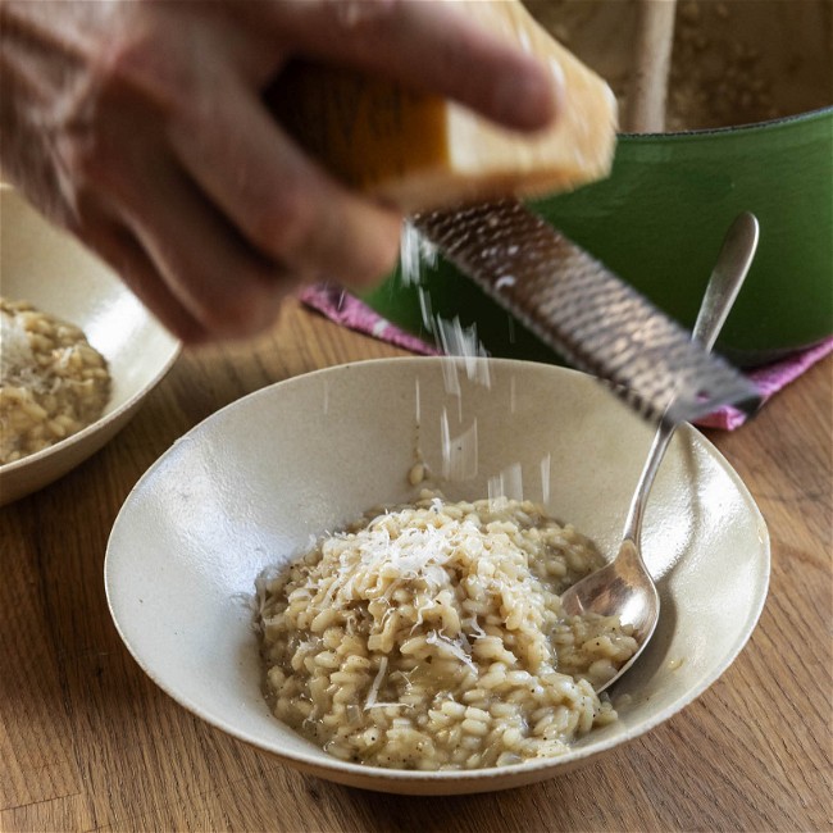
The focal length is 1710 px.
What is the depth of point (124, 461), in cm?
72.3
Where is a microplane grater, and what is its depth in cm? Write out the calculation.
Position in the image: (586, 310)
Opposite edges: (422, 213), (750, 410)
Size in the image = sqrt((750 - 422)**2 + (410 - 213)**2) = 383 px
Real size ~ 11.2 cm
Distance = focal length * real size / size in the image = 1710 * 11.2 / 383 = 50.0 cm
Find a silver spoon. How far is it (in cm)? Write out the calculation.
Position in the image: (627, 567)
Opposite edges: (596, 690), (746, 213)
Size in the image = sqrt((746 - 596)**2 + (690 - 213)**2) = 500 px
Real size ~ 18.4 cm
Distance = focal length * real size / size in the image = 1710 * 18.4 / 500 = 62.9 cm
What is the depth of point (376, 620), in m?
0.59
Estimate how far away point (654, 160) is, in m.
0.68
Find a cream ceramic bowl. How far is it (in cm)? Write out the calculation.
Position in the image: (367, 465)
Opposite edges: (110, 542), (761, 522)
Size in the image = sqrt((761 - 110)**2 + (542 - 522)**2) = 651 px
Real size ~ 24.8 cm
Distance = focal length * real size / size in the image = 1710 * 24.8 / 651 = 65.1 cm
